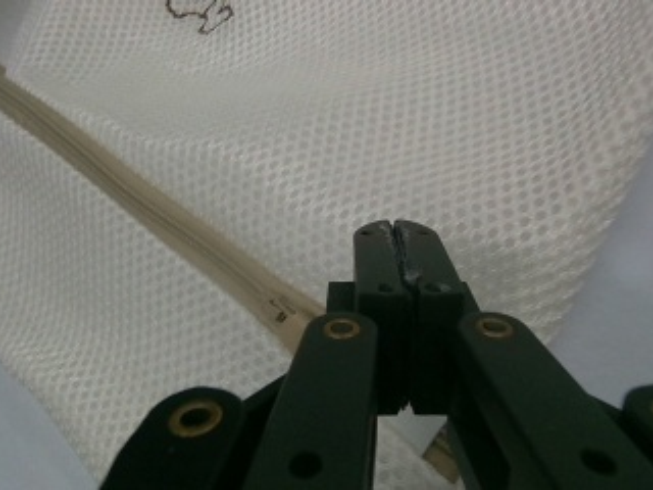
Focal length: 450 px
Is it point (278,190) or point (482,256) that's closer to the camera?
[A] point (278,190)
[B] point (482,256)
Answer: B
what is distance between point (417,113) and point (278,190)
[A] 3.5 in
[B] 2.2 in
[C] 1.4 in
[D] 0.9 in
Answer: B
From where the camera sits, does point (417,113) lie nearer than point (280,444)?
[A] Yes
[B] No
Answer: B
